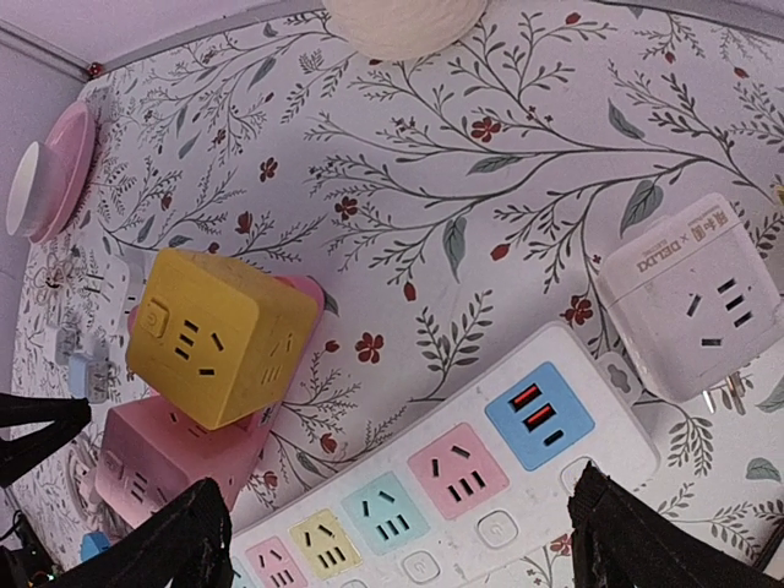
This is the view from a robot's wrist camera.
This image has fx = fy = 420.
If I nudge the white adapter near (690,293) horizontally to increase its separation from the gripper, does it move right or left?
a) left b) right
b)
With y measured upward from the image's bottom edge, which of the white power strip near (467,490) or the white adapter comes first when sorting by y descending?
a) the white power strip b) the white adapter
b)
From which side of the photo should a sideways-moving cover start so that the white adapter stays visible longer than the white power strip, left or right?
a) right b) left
b)
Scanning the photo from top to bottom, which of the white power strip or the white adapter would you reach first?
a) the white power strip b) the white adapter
b)
